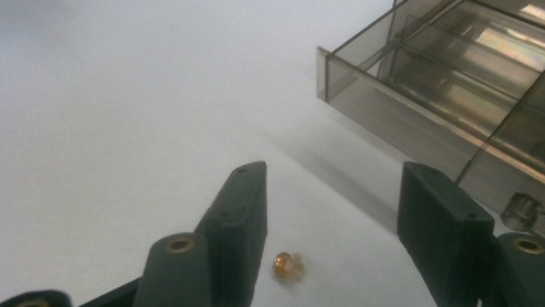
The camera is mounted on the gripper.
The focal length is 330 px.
1. Should the small brass nut go down or up in the frame in order to reach the smoky plastic drawer box @ column 478, row 74?
(a) down
(b) up
(b)
2. left or right: which way does the small brass nut go to reach the smoky plastic drawer box @ column 478, row 74?
(a) right
(b) left
(a)
3. The small brass nut narrower than 3 cm?
(a) Yes
(b) No
(a)
